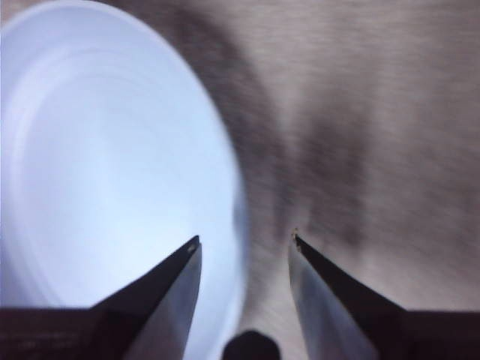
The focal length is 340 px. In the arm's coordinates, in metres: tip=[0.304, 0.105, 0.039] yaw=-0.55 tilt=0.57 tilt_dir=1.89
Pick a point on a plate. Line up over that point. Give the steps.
Plate: at (121, 169)
Spot straight below the gripper: (279, 243)
Error right in the image ≈ -0.088 m
Error up in the image ≈ 0.033 m
Image right, in the arm's axes = (cos(yaw), sin(yaw)) = (cos(-0.55), sin(-0.55)) = (0.853, -0.523)
Image up, in the arm's axes = (-sin(yaw), cos(yaw)) = (0.523, 0.853)
Move = error right × image right + error up × image up = -0.088 × (0.853, -0.523) + 0.033 × (0.523, 0.853) = (-0.058, 0.074) m
Target = tip + move = (0.304, 0.105) + (-0.058, 0.074) = (0.246, 0.179) m
Length of the move = √((-0.058)² + 0.074²) = 0.094 m
Lined up to begin with (within 0.02 m)? 0.094 ≥ 0.02, so no
